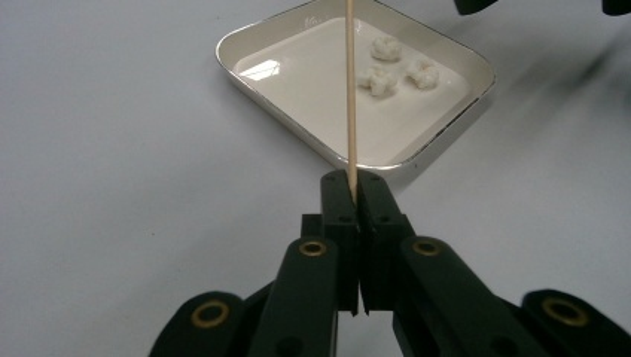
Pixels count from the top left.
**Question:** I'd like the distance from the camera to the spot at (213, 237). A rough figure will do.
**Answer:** It's roughly 6 in from the lens.

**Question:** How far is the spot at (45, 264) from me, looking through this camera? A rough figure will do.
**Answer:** 5 in, roughly.

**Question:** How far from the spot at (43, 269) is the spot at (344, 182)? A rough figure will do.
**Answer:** It comes to 5 in.

